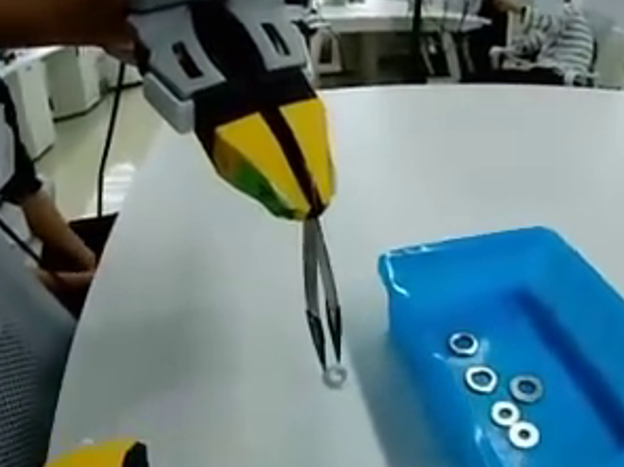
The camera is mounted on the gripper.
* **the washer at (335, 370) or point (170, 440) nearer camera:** point (170, 440)
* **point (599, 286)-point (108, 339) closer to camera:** point (599, 286)
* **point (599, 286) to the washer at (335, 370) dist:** 161 millimeters
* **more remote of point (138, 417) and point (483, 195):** point (483, 195)
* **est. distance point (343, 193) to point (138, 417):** 280 millimeters
